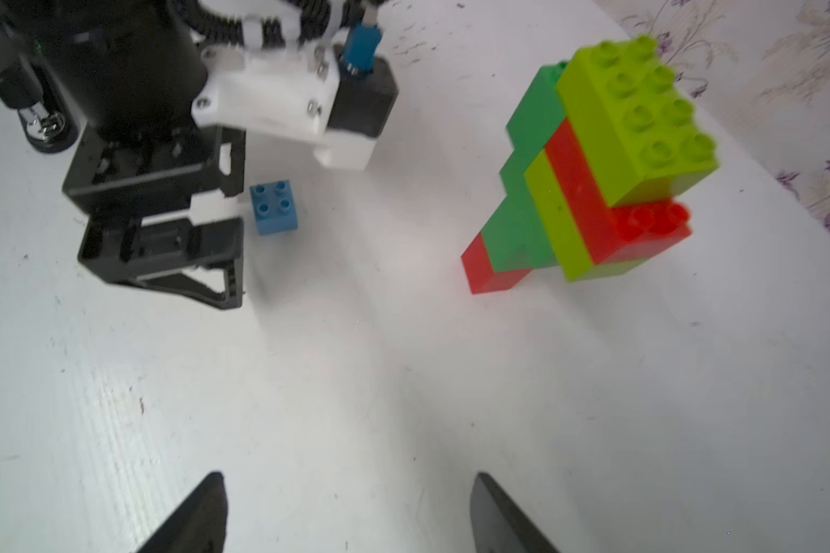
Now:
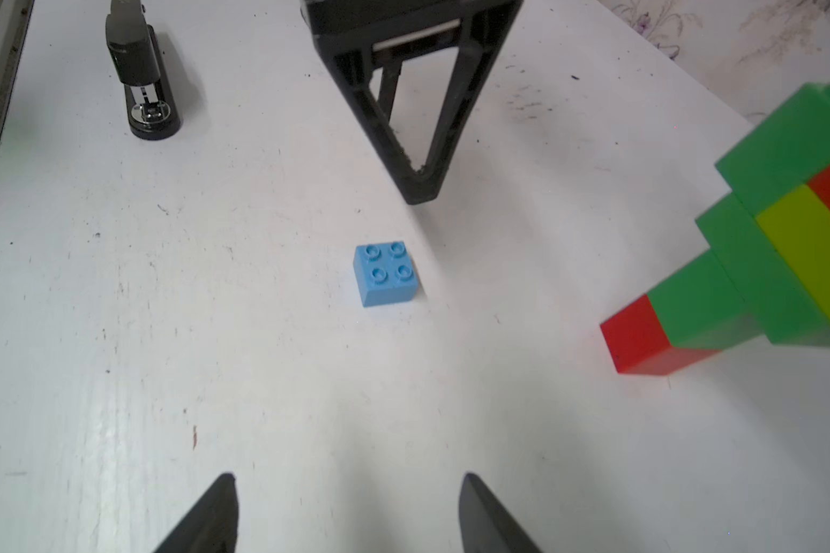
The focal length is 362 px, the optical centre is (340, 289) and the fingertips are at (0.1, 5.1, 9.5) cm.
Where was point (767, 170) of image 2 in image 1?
[528, 135]
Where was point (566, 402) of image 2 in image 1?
[430, 324]
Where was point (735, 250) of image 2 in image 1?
[518, 198]
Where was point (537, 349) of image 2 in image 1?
[409, 285]
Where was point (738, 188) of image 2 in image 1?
[516, 149]
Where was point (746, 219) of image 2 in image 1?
[520, 174]
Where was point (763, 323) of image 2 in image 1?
[535, 254]
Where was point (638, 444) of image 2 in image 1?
[483, 346]
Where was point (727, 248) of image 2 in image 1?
[514, 196]
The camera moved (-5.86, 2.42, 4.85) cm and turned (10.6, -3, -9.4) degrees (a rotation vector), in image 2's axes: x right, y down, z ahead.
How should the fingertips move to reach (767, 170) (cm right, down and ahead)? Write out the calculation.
Same point in image 1: (528, 135)
Lens distortion: small
Corrected for the turn = (528, 135) rotated by (-10.6, 3, 9.4) degrees = (559, 238)
Shift in x = 559 - 767 = -208 px
Pixels from centre = 559 - 340 = 219 px
Depth = (focal length * move right - pixels from centre * move ahead) / shift = (362 * (-5.86) - 219 * 4.85) / (-208) = (-2121.32 - 1062.15) / (-208) = -3183.47 / (-208) = 15.3 cm
Right of the camera ~ 18.1 cm
Down from the camera ~ -4.7 cm
From the fingertips = (right, down, depth) - fingertips = (18.1, -4.7, 15.3) - (0.1, 5.1, 9.5) = (18.0, -9.8, 5.8) cm
Would closing now pinch that exact spot? no
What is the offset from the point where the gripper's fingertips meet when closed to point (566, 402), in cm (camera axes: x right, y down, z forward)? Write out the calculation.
Same point in image 1: (430, 324)
Lens distortion: small
Corrected for the turn = (430, 324) rotated by (-10.6, 3, 9.4) degrees = (441, 411)
Shift in x = 441 - 566 = -125 px
Pixels from centre = 441 - 340 = 101 px
Depth = (focal length * move right - pixels from centre * move ahead) / shift = (362 * (-5.86) - 101 * 4.85) / (-125) = (-2121.32 - 489.85) / (-125) = -2611.17 / (-125) = 20.9 cm
Right of the camera ~ 13.0 cm
Down from the camera ~ 6.1 cm
From the fingertips = (right, down, depth) - fingertips = (13.0, 6.1, 20.9) - (0.1, 5.1, 9.5) = (12.9, 1.0, 11.4) cm
Would closing now pinch that exact spot? no
